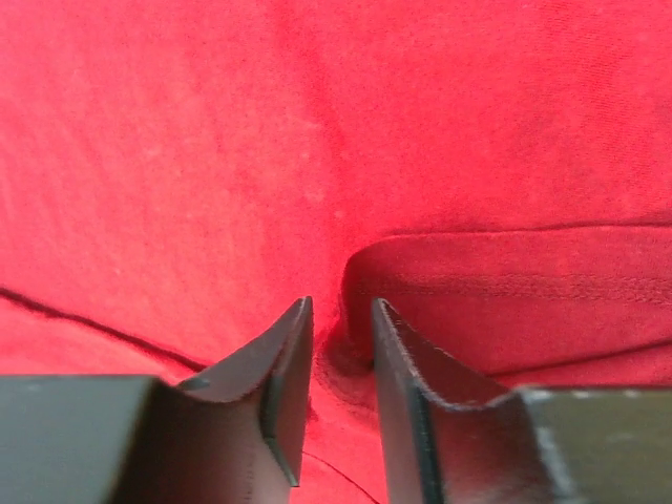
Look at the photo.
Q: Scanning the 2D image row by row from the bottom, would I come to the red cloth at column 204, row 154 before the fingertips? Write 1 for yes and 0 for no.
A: 0
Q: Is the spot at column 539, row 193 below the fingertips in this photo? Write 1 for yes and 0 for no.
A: 0
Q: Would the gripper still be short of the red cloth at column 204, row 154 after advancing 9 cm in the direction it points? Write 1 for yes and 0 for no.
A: 0
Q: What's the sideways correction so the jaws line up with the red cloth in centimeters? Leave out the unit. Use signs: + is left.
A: 6
